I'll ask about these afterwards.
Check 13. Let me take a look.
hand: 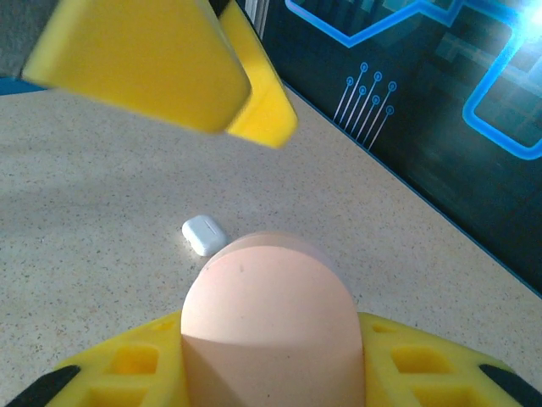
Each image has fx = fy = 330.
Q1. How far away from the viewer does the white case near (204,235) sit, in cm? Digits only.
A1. 42.7

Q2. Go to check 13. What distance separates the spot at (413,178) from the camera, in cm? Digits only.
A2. 63.6

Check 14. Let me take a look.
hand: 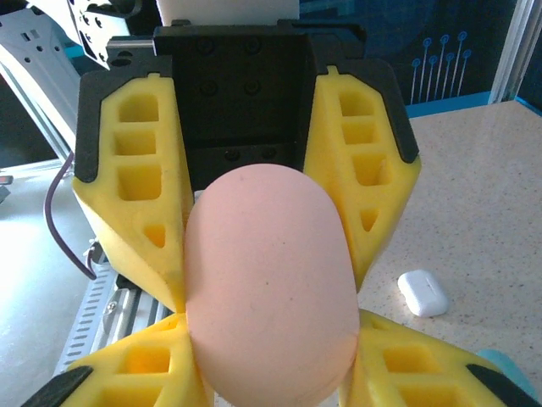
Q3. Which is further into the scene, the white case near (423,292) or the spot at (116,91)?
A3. white case near (423,292)

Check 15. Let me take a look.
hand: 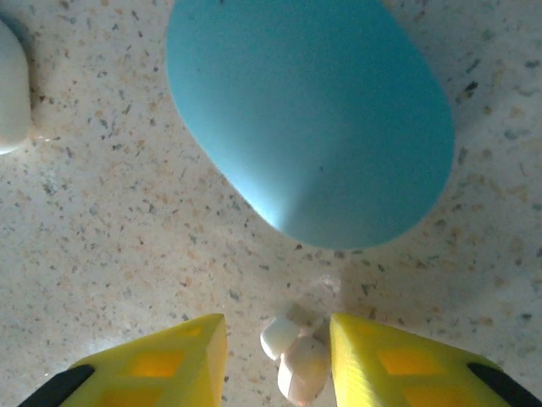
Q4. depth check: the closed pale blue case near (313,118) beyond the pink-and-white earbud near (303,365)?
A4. no

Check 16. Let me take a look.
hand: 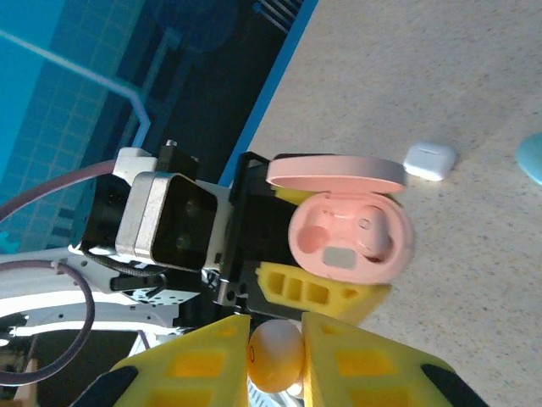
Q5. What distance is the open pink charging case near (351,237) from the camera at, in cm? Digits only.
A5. 14.7

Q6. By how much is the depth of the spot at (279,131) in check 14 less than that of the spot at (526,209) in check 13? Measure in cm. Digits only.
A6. 36.2

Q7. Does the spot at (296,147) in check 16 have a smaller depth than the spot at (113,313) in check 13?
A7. no

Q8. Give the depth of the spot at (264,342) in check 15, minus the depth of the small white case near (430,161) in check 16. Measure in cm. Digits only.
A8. -30.1

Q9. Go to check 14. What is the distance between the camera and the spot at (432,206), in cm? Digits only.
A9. 51.8

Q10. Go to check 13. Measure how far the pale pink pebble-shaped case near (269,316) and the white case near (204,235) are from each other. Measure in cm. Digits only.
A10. 36.8

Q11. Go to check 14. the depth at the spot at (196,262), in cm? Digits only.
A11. 7.7

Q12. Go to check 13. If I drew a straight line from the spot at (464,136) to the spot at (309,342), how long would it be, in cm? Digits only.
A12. 57.8

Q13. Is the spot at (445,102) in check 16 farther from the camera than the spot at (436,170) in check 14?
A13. no

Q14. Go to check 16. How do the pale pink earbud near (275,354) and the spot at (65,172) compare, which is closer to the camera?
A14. pale pink earbud near (275,354)

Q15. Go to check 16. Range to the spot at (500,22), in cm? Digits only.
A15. 40.6

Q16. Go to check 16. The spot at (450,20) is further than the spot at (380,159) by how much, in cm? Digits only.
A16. 34.2

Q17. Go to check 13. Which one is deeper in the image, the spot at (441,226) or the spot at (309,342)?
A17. spot at (441,226)

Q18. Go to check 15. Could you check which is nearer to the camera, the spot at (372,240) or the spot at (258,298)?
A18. spot at (372,240)

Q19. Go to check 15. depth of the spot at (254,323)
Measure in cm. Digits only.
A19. 11.4

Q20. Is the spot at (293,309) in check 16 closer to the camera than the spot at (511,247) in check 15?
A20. no

